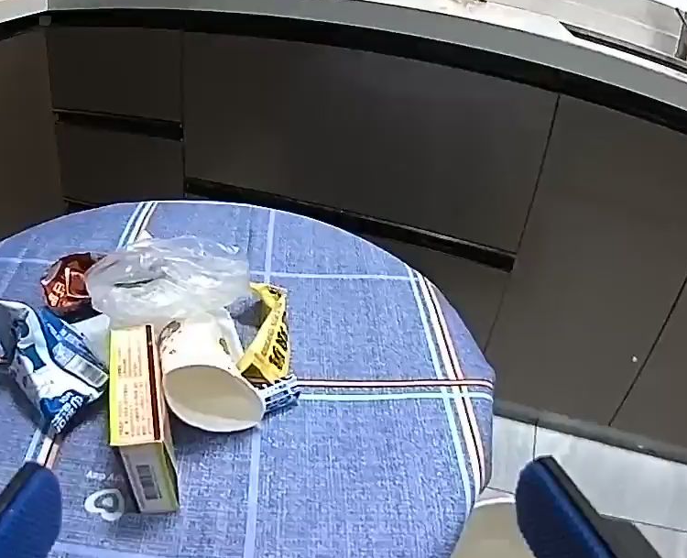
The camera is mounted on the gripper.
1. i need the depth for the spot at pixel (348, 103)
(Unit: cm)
I'd estimate 94.9 cm.
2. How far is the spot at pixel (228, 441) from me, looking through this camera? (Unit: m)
About 0.391 m.
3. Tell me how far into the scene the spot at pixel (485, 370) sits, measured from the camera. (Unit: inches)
Depth: 19.1 in.
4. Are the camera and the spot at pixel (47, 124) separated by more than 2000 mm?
No
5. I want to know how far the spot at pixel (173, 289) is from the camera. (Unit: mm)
I'd say 385 mm.
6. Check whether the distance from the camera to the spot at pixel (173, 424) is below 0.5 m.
Yes
